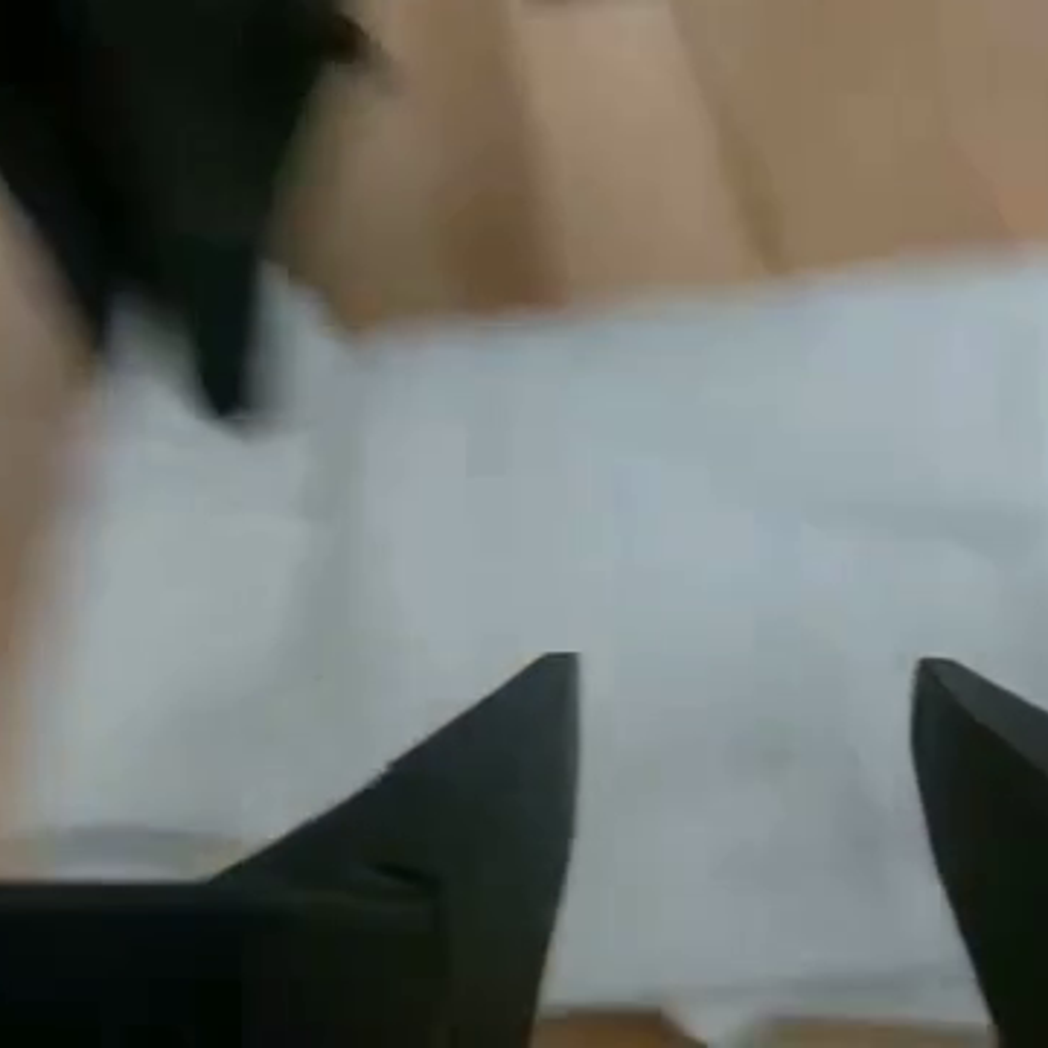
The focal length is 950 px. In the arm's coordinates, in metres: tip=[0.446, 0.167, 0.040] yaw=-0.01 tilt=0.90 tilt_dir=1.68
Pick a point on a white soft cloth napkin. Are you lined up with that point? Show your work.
White soft cloth napkin: pixel (761, 493)
Going straight down, the gripper lands at: (775, 792)
Offset right in the picture ≈ 0.001 m
Offset up in the picture ≈ 0.054 m
Picture right, in the arm's axes = (cos(yaw), sin(yaw)) = (cos(-0.01), sin(-0.01)) = (1.000, -0.010)
Picture up, in the arm's axes = (-sin(yaw), cos(yaw)) = (0.010, 1.000)
Move = offset right × picture right + offset up × picture up = 0.001 × (1.000, -0.010) + 0.054 × (0.010, 1.000) = (0.002, 0.054) m
New position = tip + move = (0.446, 0.167) + (0.002, 0.054) = (0.448, 0.221) m
Distance to move = √(0.002² + 0.054²) = 0.054 m
Lined up (within 0.02 m)? 0.054 ≥ 0.02, so no
